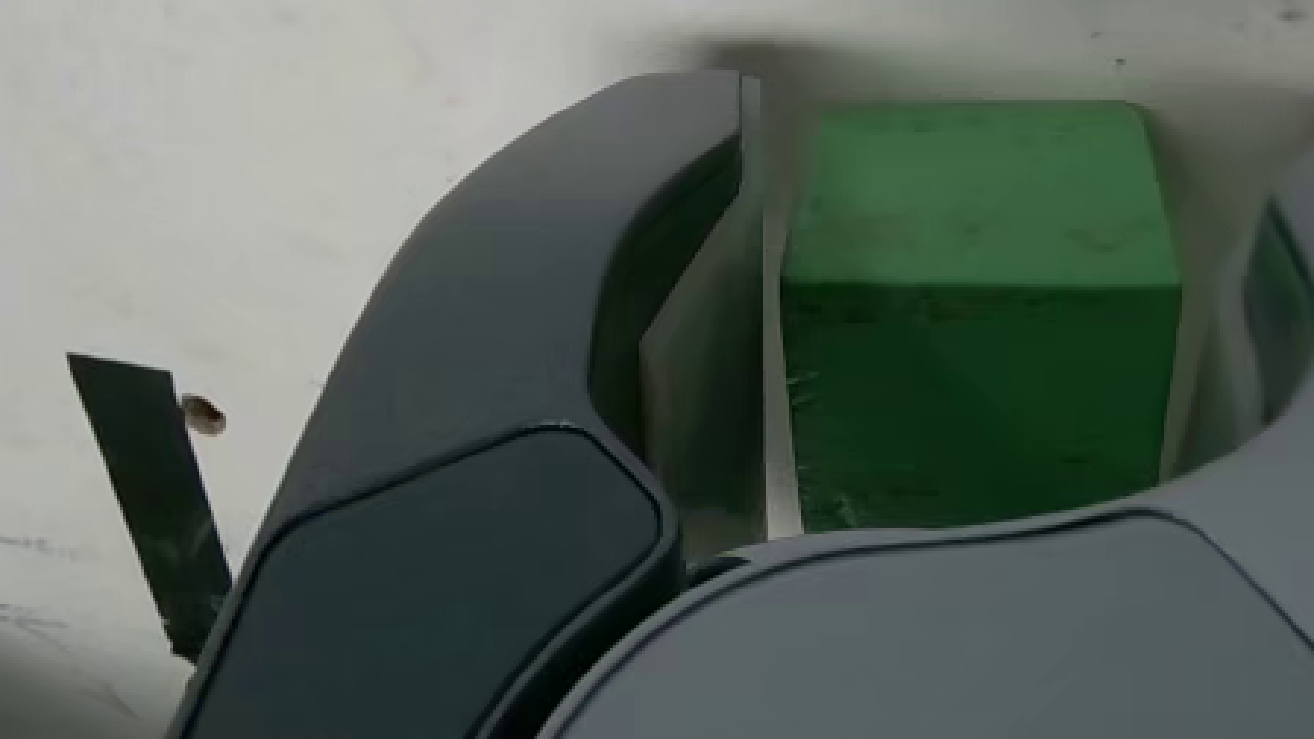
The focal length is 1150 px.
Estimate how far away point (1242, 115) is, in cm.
13.7
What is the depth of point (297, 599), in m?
0.068
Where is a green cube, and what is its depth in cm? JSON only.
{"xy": [978, 285], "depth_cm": 10.9}
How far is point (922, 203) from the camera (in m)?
0.121
